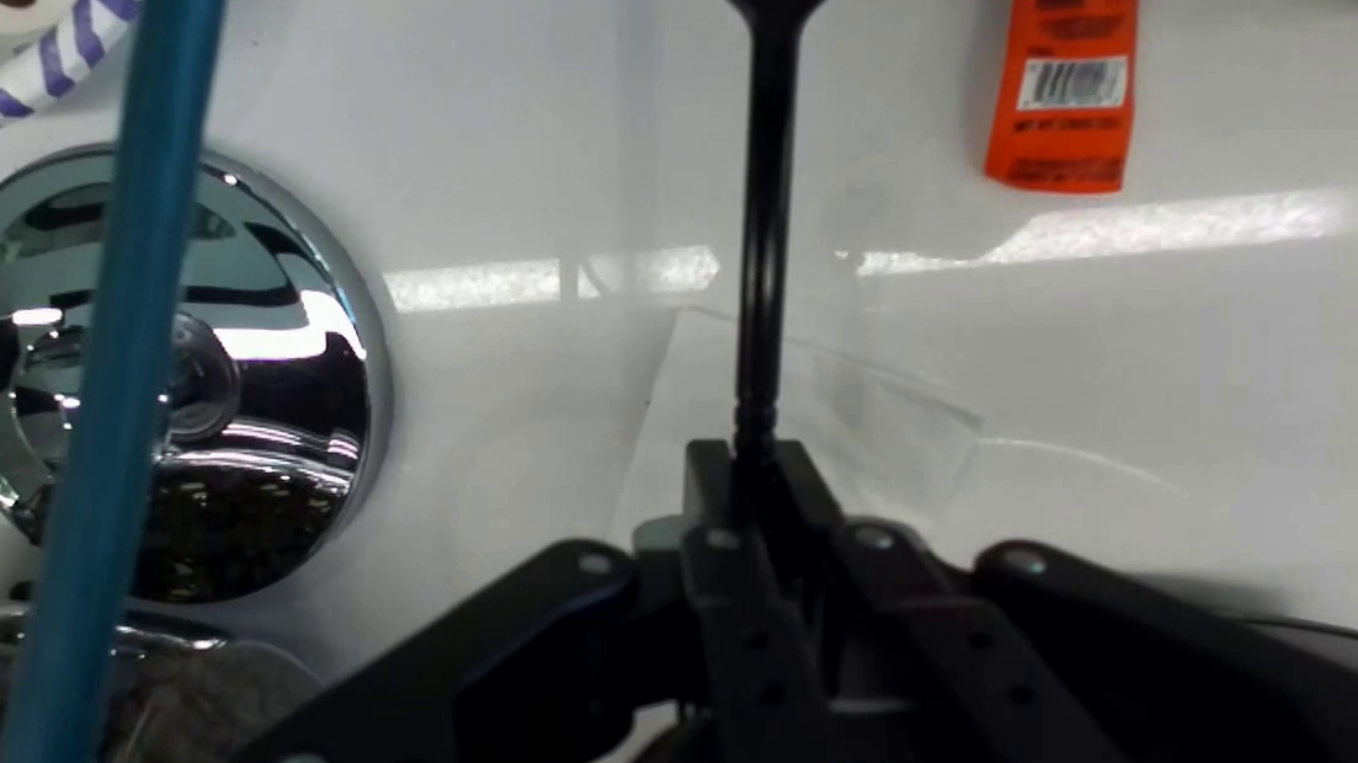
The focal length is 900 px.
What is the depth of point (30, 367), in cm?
24.7
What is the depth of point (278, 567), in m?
0.255
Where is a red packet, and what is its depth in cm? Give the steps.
Position in the image: (1063, 139)
Endpoints: (1003, 70), (1132, 88)
Span in pixels = √((1132 - 1003)² + (88 - 70)²) = 130 px
Actual span ≈ 2.9 cm
Distance from the camera = focal length × actual span / span in pixels = 900 × 2.9 / 130 = 20.1 cm
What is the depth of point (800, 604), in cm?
14.2
